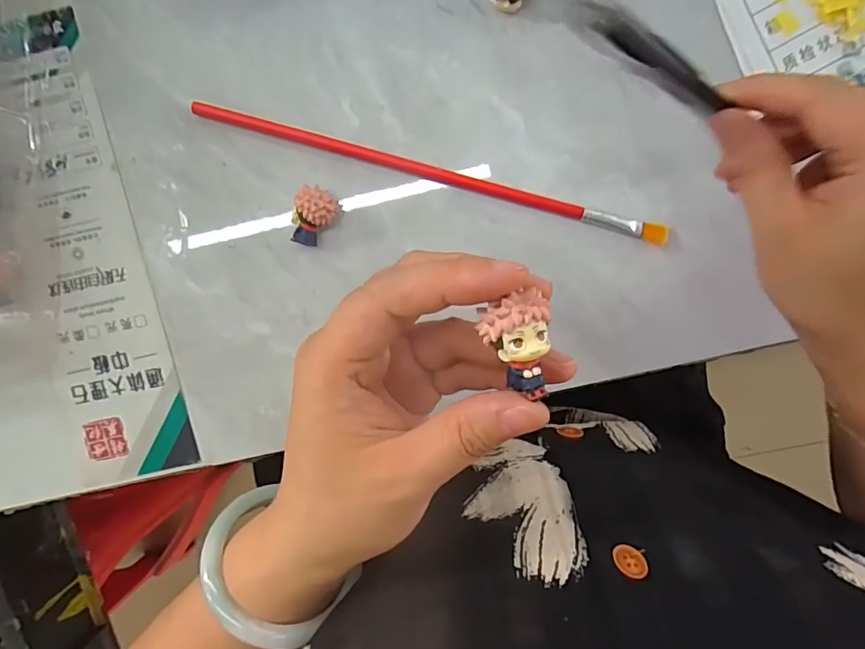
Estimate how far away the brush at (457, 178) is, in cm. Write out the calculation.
Edges: (191, 110), (668, 237)
True span across the view ~ 25.4 cm
Apparent span = sqrt((668 - 191)**2 + (237 - 110)**2) = 494 px
Focal length ~ 490 px
Distance from the camera = focal length * true span / apparent span = 490 * 25.4 / 494 = 25.2 cm
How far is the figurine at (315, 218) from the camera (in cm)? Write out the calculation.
Edges: (316, 185), (316, 246)
True span across the view ~ 3.1 cm
Apparent span = 246 - 185 = 61 px
Distance from the camera = focal length * true span / apparent span = 490 * 3.1 / 61 = 24.9 cm
